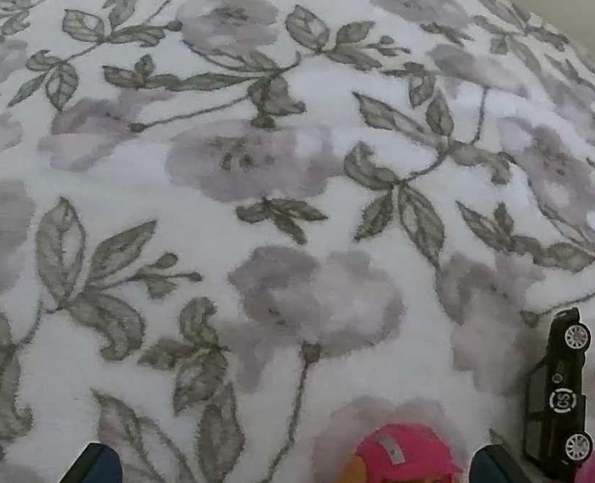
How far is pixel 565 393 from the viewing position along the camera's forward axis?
0.139 meters

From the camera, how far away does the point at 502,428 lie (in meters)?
0.157

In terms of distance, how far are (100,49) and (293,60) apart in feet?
0.384

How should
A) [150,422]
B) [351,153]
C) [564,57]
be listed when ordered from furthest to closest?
[564,57], [351,153], [150,422]

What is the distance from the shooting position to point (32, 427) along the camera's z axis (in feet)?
0.452

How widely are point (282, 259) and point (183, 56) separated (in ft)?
0.458

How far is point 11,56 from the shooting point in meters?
0.231

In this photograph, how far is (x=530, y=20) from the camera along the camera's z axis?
307 millimetres

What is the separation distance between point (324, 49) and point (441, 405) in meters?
0.203

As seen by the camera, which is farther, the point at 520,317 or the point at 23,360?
the point at 520,317

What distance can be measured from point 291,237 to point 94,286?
0.084 m

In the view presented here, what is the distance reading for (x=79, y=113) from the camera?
209 millimetres

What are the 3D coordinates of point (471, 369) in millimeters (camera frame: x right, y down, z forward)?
(73, 51, 168)

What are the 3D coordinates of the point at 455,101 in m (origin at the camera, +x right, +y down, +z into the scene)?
(0.090, -0.084, 0.237)

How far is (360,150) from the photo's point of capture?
20.9cm

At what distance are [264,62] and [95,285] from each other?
150 millimetres

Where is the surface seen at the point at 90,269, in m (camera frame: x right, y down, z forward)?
(-0.086, 0.009, 0.169)

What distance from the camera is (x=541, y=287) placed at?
18.9cm

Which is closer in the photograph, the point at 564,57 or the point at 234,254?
the point at 234,254

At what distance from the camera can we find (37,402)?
142 millimetres

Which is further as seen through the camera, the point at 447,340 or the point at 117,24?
the point at 117,24

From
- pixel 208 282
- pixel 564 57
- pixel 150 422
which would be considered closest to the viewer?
pixel 150 422

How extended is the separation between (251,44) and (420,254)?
0.155 m
